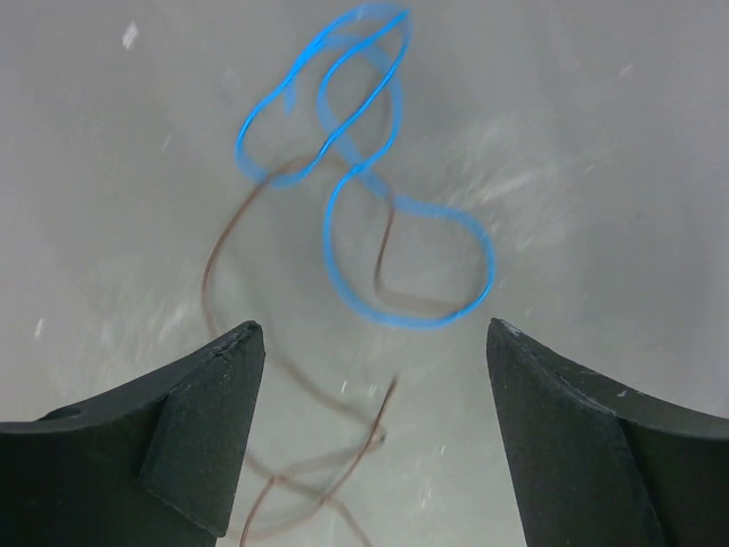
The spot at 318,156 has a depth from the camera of 23 centimetres.
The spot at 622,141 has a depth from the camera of 24 centimetres.
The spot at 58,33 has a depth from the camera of 21 centimetres.
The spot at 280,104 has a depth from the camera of 22 centimetres.
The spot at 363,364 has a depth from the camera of 25 centimetres.
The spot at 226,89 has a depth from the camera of 22 centimetres.
